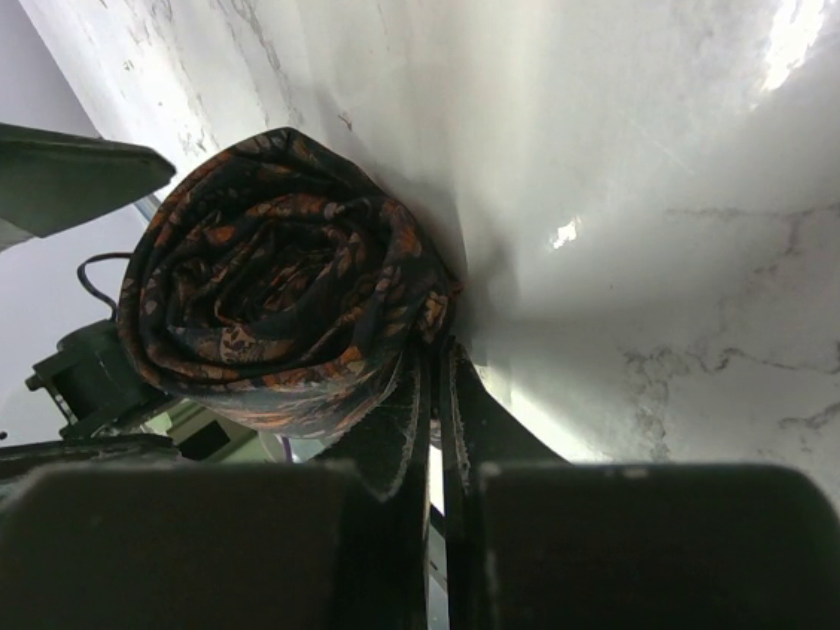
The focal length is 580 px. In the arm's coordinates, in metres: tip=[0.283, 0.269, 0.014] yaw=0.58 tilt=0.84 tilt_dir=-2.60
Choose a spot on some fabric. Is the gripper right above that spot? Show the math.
Fabric: pixel (282, 280)
Spot straight below the gripper: (464, 335)
Error right in the image ≈ -0.028 m
Error up in the image ≈ 0.022 m
Image right, in the arm's axes = (cos(yaw), sin(yaw)) = (cos(0.58), sin(0.58)) = (0.836, 0.548)
Image up, in the arm's axes = (-sin(yaw), cos(yaw)) = (-0.548, 0.836)
Move = error right · image right + error up · image up = -0.028 · (0.836, 0.548) + 0.022 · (-0.548, 0.836) = (-0.035, 0.003) m
New position = tip + move = (0.283, 0.269) + (-0.035, 0.003) = (0.248, 0.272) m
Distance to move = √((-0.035)² + 0.003²) = 0.035 m
Lined up (within 0.02 m)? 0.035 ≥ 0.02, so no
